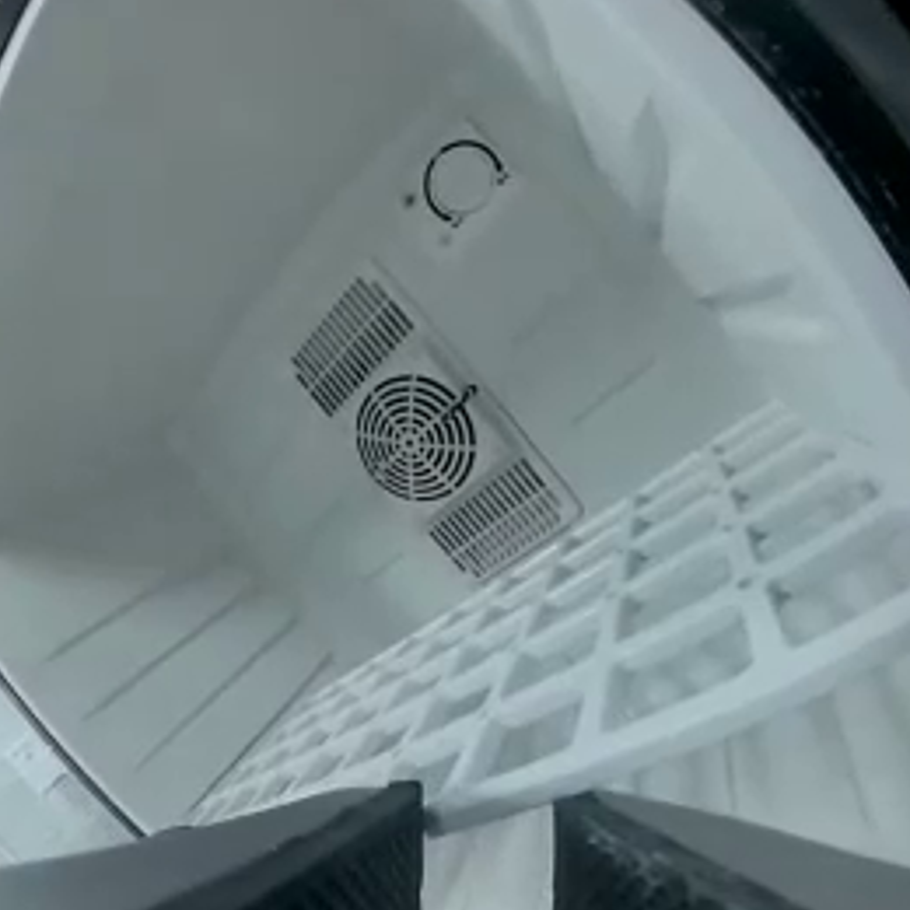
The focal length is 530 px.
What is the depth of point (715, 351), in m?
0.251
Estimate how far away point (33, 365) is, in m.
0.195
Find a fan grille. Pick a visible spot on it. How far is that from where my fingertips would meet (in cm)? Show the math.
Where the fingertips would meet: at (460, 770), depth: about 10.7 cm
Fan grille: at (407, 439), depth: about 32.2 cm
Ahead = object depth - fingertip depth = 32.2 - 10.7 = 21.5 cm
Right of the fingertips: about -4.6 cm
Down from the fingertips: about -10.5 cm
Total distance = sqrt(ahead^2 + right^2 + down^2) = sqrt(21.5^2 + (-4.6)^2 + (-10.5)^2) = 24.4 cm
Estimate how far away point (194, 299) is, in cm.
25.8
